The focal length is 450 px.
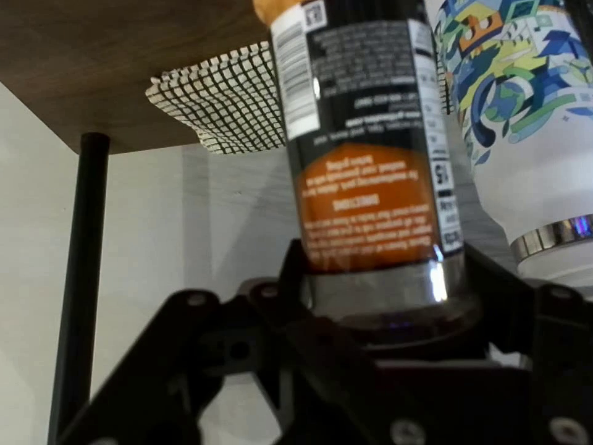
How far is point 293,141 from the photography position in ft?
0.438

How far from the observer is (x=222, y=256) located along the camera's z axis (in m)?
0.550

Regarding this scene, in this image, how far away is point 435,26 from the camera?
27.5cm

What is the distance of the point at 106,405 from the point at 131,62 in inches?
13.44

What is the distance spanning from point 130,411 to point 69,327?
351 millimetres

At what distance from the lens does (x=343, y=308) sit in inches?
4.96

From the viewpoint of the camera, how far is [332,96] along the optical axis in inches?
4.84

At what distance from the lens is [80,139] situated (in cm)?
46.5

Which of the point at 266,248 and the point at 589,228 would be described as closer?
the point at 589,228

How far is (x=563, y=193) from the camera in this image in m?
0.208

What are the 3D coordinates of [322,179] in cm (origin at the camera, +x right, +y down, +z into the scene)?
(0.7, -1.2, 12.7)

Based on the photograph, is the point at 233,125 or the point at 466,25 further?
the point at 233,125

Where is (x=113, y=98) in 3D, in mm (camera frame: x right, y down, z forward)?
(-164, -111, 406)

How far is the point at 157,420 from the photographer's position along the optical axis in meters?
0.081

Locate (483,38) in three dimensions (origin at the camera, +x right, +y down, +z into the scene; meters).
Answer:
(0.102, -0.100, 0.245)

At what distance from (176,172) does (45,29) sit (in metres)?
0.264

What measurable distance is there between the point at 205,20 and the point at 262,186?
0.837ft

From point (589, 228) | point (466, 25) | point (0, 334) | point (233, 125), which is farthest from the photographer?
point (0, 334)

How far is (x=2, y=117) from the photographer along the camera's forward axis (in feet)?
1.969

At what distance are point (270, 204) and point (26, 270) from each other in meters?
0.306

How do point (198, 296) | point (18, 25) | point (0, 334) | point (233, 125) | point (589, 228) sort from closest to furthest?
point (198, 296) → point (589, 228) → point (18, 25) → point (233, 125) → point (0, 334)

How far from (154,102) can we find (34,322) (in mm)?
324

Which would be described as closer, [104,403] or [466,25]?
[104,403]
